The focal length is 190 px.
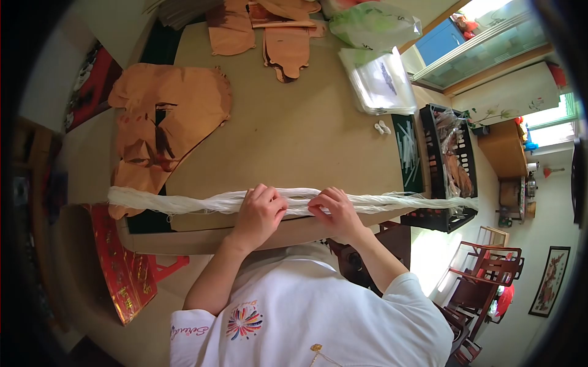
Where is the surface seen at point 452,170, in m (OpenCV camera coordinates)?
(0.670, -0.049, 0.616)

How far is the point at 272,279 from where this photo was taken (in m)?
0.309

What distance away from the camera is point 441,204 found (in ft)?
1.464

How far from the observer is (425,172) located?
0.507 metres

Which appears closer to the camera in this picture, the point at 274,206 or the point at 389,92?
the point at 274,206

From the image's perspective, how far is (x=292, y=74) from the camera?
399 millimetres

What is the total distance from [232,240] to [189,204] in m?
0.126

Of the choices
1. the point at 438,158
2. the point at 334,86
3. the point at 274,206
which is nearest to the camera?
the point at 274,206

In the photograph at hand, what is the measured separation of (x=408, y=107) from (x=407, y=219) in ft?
1.522

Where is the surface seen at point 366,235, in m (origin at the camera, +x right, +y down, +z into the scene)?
(0.134, 0.106, 0.345)

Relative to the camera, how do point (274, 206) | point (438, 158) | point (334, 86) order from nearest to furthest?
point (274, 206), point (334, 86), point (438, 158)

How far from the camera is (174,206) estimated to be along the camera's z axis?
12.74 inches

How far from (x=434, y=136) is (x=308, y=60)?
46.4 cm

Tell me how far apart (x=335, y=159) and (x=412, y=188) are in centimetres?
27.4

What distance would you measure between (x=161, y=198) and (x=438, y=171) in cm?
78.2

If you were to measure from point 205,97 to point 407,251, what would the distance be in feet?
3.613

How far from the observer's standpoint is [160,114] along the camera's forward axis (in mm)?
333

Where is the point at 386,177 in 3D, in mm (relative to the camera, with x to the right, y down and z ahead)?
(236, -12, 466)

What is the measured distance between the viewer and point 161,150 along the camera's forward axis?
1.059 feet

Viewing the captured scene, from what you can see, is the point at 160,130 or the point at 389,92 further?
the point at 389,92

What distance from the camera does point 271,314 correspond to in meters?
0.227

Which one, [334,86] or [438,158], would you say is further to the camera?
[438,158]

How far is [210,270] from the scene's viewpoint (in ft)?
0.922
